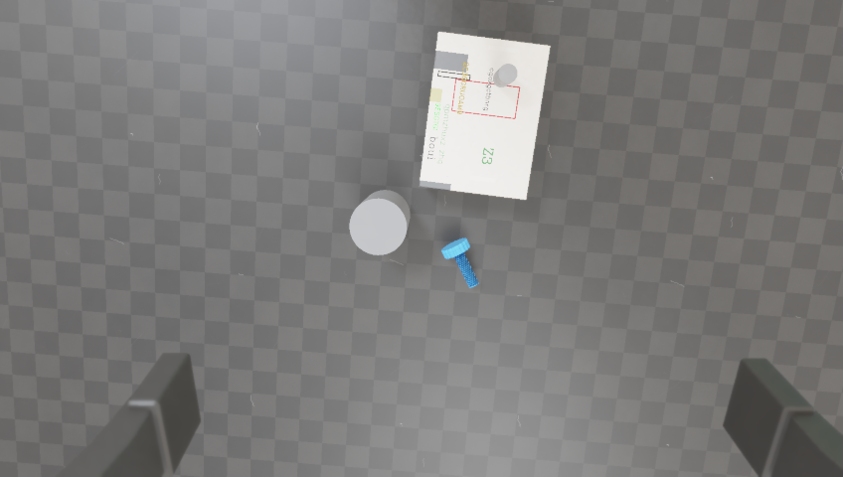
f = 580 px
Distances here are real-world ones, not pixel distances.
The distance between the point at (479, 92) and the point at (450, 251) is 106mm.
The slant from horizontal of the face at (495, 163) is 0°.
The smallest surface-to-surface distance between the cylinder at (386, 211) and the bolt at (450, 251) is 28mm.
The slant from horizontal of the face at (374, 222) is 0°.
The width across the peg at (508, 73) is 10mm.
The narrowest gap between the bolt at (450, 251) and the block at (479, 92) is 34mm.
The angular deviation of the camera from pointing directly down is 10°.
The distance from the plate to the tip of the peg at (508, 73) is 30mm.
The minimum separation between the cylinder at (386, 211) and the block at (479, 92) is 17mm.
